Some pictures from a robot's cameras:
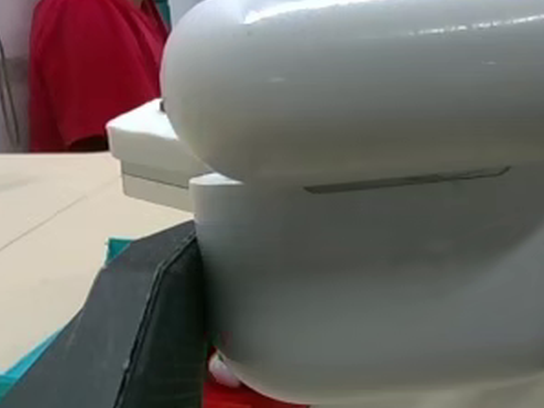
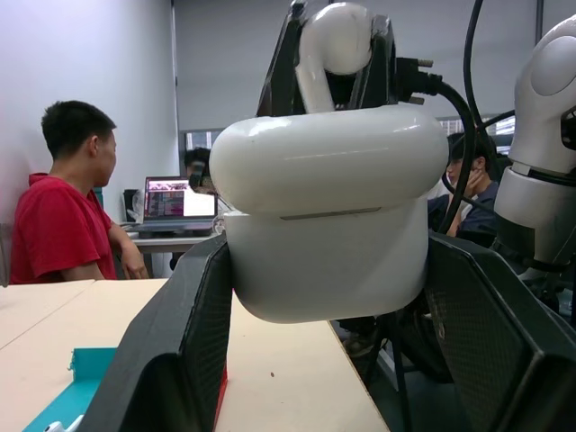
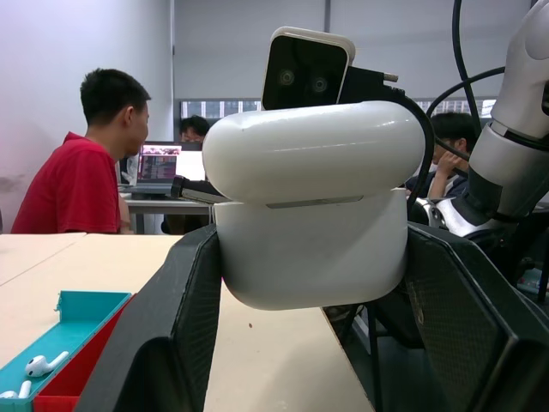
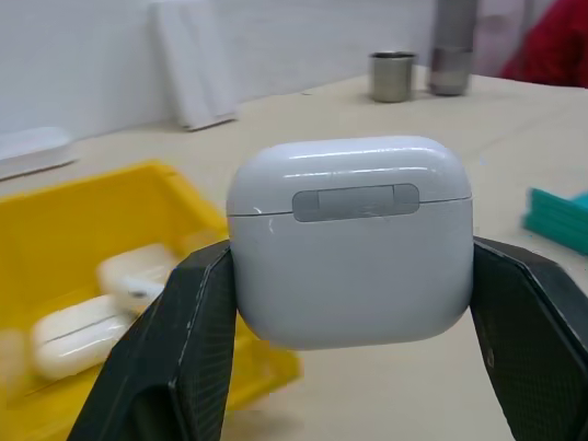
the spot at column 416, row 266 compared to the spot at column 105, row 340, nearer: The spot at column 416, row 266.
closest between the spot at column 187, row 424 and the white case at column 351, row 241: The spot at column 187, row 424.
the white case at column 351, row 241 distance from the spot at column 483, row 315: 31 mm.
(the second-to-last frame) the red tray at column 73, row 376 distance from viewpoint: 236 mm.
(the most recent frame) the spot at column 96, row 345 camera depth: 229 mm.
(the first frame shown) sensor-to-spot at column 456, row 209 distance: 85 mm.
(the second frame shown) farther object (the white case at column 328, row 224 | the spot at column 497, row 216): The spot at column 497, row 216.
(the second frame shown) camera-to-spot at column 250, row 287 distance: 87 mm.
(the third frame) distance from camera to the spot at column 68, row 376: 231 mm.
